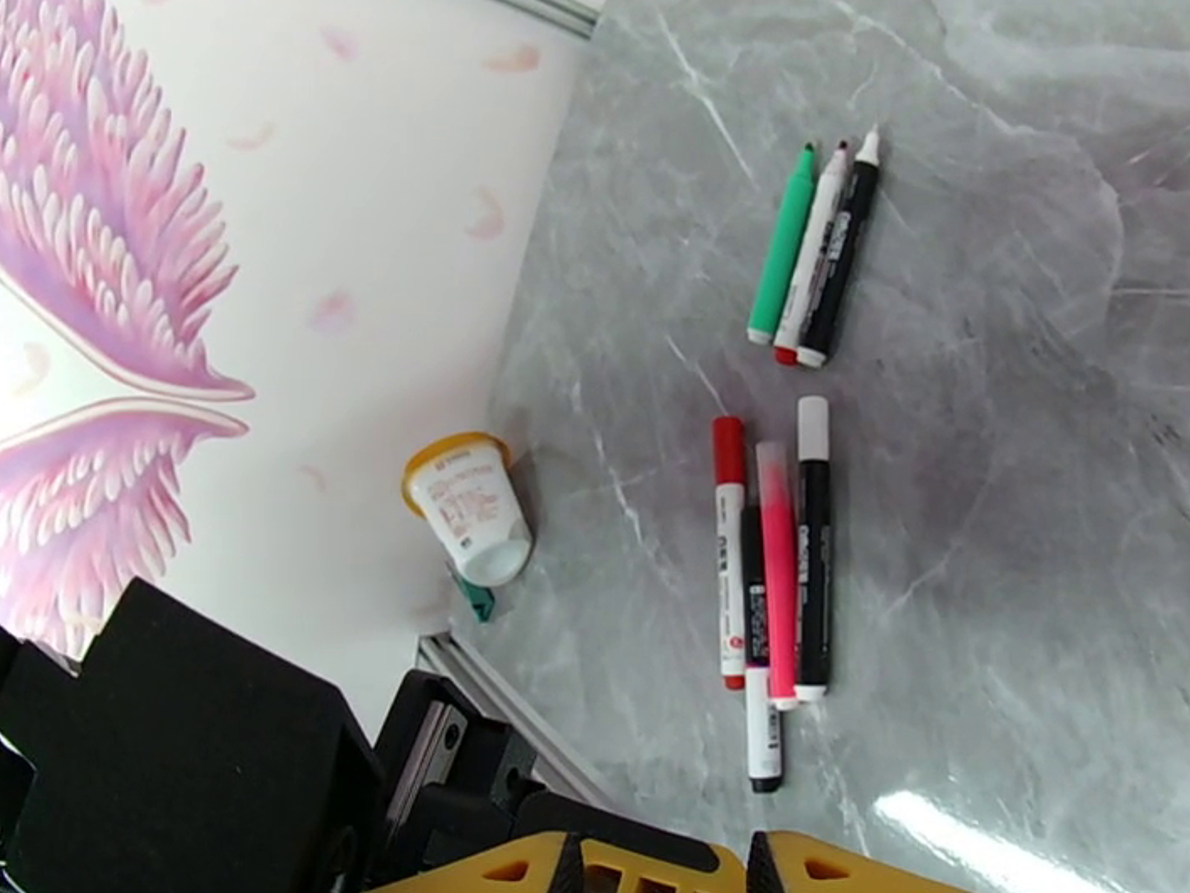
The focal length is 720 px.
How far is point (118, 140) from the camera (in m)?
0.45
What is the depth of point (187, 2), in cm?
42.8
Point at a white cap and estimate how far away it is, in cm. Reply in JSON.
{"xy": [812, 412], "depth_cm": 33.8}
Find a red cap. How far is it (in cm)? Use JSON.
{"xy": [728, 429], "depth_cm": 38.4}
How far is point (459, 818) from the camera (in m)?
0.12
